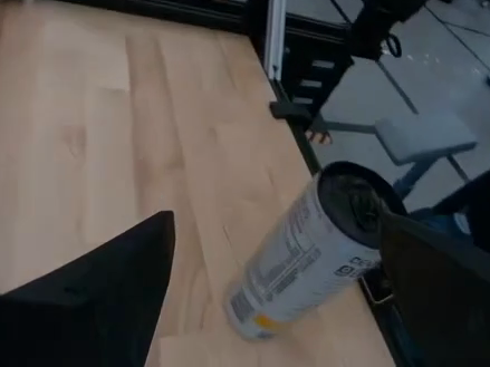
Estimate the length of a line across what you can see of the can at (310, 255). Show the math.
Actual size ≈ 5.3 cm
Opposite edges: (274, 226), (346, 285)
Size in pixels = √((346 - 274)² + (285 - 226)²) = 93 px
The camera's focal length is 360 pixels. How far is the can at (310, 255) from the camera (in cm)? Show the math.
Depth = focal length × actual size / size in pixels = 360 × 5.3 / 93 = 20.5 cm
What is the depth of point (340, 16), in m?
3.079
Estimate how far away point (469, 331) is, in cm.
7.2
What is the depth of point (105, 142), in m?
0.352
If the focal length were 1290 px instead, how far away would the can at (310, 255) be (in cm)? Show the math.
Depth = focal length × actual size / size in pixels = 1290 × 5.3 / 93 = 73.5 cm
